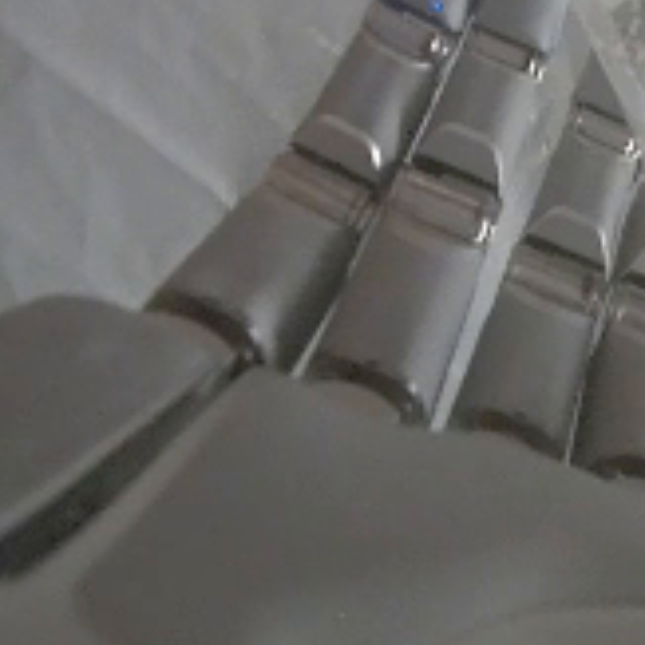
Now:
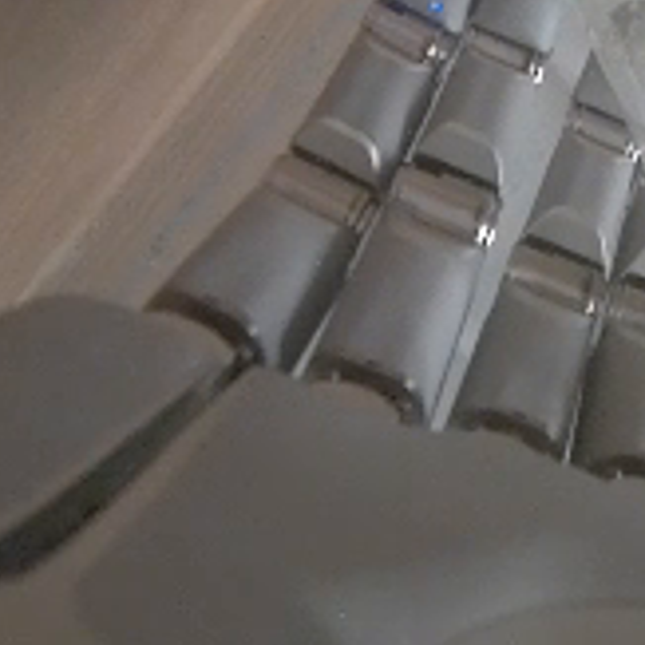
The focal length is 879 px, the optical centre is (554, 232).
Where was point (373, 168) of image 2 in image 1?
moved
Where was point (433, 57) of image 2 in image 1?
moved
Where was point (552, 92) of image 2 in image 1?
moved
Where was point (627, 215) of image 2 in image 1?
moved
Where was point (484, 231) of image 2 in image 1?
moved
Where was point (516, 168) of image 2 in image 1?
moved
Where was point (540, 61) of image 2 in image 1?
moved
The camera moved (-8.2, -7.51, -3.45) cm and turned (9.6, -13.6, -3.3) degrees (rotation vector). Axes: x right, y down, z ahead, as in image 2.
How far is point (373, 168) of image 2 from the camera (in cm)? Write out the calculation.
Same point in image 1: it moved, so can't triangulate
Depth ~ 12.2 cm
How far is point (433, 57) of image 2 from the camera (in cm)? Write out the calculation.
Same point in image 1: it moved, so can't triangulate
Depth ~ 13.3 cm
